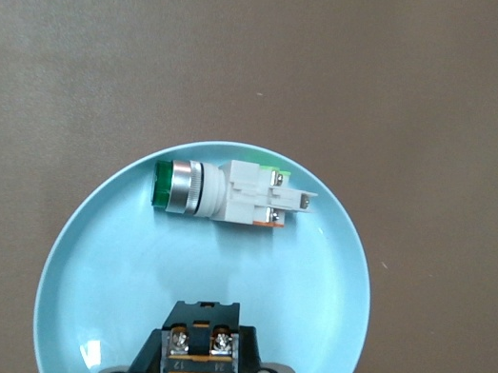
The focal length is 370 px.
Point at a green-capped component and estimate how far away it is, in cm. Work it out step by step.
Pixel: (162, 176)
Edges: (159, 206), (164, 161)
Size in the image = sqrt((164 - 159)^2 + (206 - 161)^2) = 45 px
Actual size ≈ 2.3 cm
Distance = focal length * actual size / size in the image = 370 * 2.3 / 45 = 18.9 cm
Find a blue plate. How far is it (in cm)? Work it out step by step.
Pixel: (124, 260)
Edges: (44, 269), (365, 261)
Size in the image = sqrt((365 - 44)^2 + (269 - 261)^2) = 321 px
Actual size ≈ 17.7 cm
Distance = focal length * actual size / size in the image = 370 * 17.7 / 321 = 20.4 cm
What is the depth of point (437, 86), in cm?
25.5
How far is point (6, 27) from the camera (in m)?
0.182
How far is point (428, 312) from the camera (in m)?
0.260
